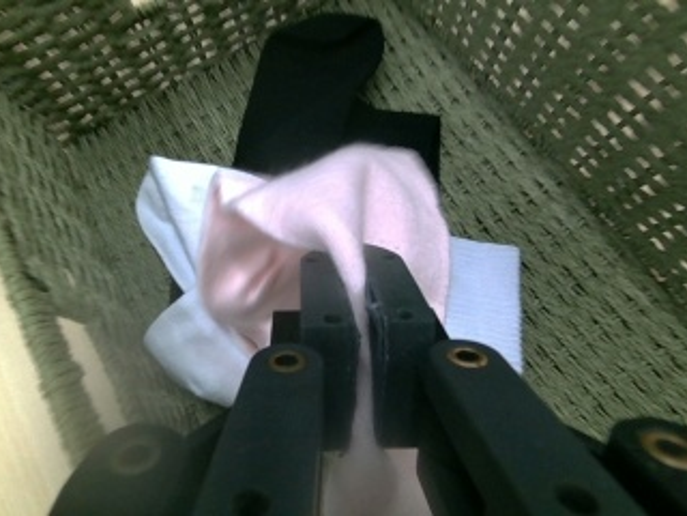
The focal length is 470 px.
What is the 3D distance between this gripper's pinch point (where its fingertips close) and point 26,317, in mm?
107

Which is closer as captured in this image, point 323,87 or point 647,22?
point 647,22

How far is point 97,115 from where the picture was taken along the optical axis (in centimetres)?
28.0

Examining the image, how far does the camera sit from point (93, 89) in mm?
263

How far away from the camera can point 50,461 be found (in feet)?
0.79

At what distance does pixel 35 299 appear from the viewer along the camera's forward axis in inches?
5.88

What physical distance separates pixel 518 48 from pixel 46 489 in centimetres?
34.6

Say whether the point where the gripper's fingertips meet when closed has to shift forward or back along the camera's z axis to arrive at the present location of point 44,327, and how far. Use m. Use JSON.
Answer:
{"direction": "forward", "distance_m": 0.032}

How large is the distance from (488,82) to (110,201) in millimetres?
242

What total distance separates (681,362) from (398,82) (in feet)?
0.70

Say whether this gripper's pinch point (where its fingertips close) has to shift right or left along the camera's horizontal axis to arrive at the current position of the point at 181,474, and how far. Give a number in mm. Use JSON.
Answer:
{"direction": "left", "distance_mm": 18}

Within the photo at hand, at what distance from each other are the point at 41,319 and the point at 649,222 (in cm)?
26.9

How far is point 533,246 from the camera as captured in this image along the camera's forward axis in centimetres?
26.2

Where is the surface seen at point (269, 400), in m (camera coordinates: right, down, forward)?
(-0.010, 0.019, 0.061)

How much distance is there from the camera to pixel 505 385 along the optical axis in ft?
0.22

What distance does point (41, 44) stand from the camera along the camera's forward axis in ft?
0.73

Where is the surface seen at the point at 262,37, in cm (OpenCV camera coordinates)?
(-5.4, -14.7, 30.6)

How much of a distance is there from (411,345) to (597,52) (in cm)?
20.3

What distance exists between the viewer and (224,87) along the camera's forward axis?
298 mm

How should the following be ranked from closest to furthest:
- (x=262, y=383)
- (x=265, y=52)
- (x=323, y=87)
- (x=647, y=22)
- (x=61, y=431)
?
(x=262, y=383), (x=61, y=431), (x=647, y=22), (x=323, y=87), (x=265, y=52)

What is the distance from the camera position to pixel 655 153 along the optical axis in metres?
0.22

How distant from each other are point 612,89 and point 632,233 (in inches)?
3.00

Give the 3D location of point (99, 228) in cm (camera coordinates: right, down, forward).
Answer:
(-14.8, -1.8, 27.2)

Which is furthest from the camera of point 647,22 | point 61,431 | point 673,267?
point 673,267

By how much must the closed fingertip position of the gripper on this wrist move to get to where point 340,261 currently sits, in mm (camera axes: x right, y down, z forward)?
(-1, -6, -10)

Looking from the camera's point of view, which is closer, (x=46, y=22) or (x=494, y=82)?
(x=46, y=22)

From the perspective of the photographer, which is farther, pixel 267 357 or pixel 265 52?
pixel 265 52
